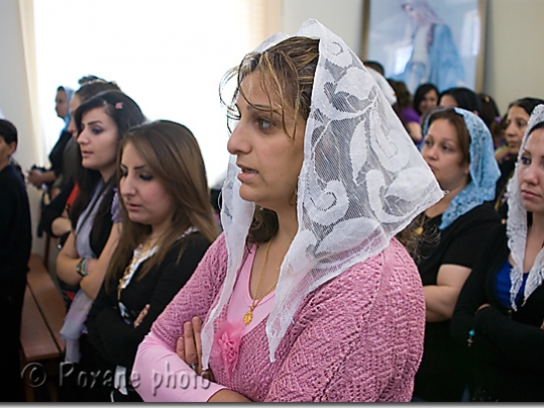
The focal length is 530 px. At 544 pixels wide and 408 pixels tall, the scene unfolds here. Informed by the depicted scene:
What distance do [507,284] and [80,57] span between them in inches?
54.8

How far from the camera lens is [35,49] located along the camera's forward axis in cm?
148

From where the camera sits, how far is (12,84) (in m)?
1.43

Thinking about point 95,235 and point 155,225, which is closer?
point 155,225

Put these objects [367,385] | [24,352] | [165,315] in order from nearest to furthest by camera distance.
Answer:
[367,385]
[165,315]
[24,352]

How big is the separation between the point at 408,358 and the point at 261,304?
237 mm

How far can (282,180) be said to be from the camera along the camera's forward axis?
0.80 meters

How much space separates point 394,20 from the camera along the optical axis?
2.84 meters

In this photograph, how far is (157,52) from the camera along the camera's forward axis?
1764 mm

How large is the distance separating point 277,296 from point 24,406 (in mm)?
998

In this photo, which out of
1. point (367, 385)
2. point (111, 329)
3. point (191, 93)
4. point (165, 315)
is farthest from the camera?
point (191, 93)

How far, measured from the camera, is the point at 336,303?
732 mm

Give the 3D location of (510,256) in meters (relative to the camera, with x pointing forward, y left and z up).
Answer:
(1.46, -0.66, -0.14)

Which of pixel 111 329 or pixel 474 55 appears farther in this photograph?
pixel 474 55

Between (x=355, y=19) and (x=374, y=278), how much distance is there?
5.41 ft

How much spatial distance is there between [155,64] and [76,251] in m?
0.67

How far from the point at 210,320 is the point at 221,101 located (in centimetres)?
39

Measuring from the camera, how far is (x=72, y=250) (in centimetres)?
169

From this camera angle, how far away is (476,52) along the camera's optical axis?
10.1 ft

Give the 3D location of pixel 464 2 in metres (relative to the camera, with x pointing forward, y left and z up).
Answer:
(2.91, -1.06, 1.11)

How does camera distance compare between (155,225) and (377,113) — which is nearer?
(377,113)

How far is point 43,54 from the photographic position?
4.94 feet

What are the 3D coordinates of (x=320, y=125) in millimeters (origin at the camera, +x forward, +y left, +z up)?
(746, -68, 110)
